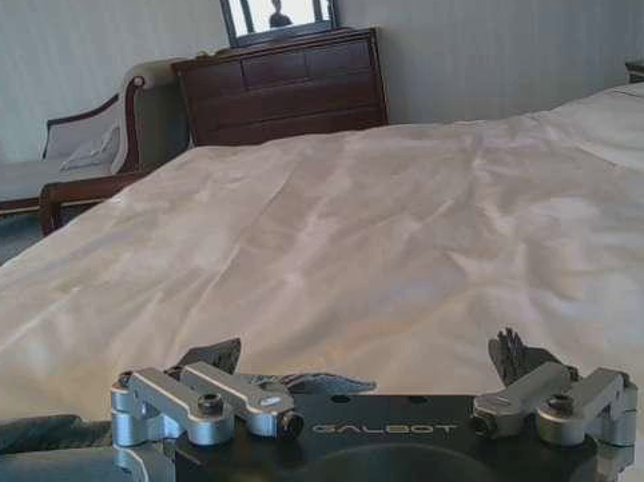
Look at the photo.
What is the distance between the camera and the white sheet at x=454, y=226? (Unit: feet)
2.4 feet
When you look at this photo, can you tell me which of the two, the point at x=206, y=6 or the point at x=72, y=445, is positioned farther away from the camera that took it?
the point at x=206, y=6
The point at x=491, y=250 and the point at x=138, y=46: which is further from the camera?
the point at x=138, y=46
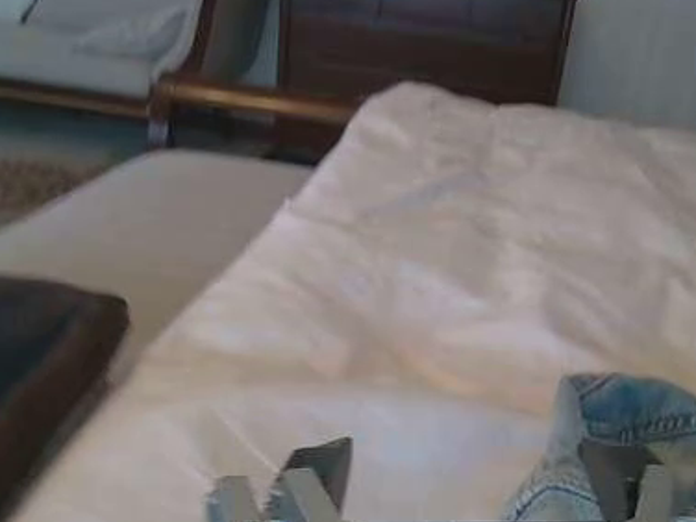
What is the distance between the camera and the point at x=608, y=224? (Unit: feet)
2.7 feet
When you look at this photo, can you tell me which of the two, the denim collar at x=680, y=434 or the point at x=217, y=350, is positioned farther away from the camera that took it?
the point at x=217, y=350
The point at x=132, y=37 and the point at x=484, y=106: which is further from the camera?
the point at x=132, y=37
